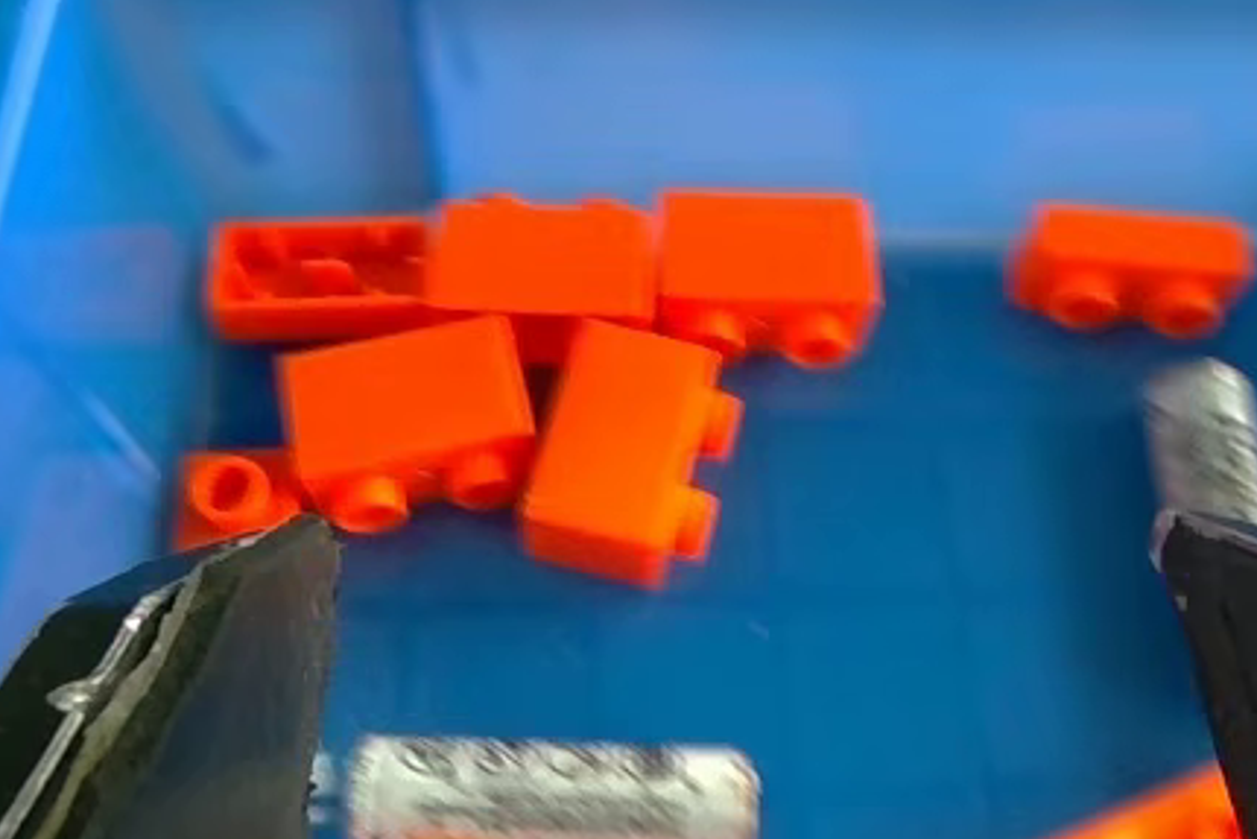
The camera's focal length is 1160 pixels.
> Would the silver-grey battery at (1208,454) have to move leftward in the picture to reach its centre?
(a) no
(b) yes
(b)
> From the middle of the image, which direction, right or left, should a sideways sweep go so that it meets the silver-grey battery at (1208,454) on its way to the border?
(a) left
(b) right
(b)
